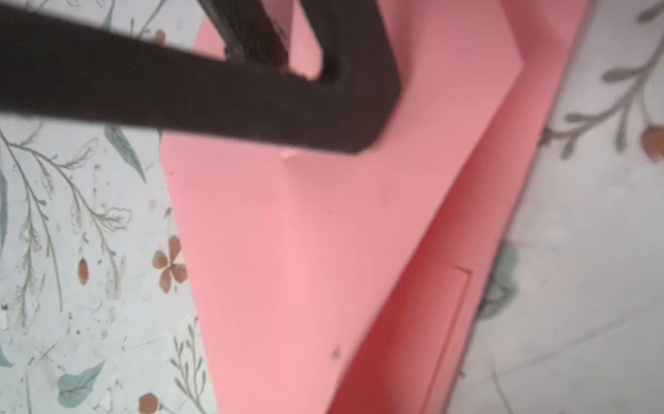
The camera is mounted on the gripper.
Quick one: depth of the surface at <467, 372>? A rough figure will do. 9 cm
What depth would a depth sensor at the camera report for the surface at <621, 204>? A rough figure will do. 8 cm
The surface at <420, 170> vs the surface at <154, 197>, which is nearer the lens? the surface at <420, 170>
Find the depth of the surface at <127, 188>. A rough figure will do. 14 cm
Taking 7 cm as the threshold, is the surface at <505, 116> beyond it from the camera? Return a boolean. true
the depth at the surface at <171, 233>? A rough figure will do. 13 cm
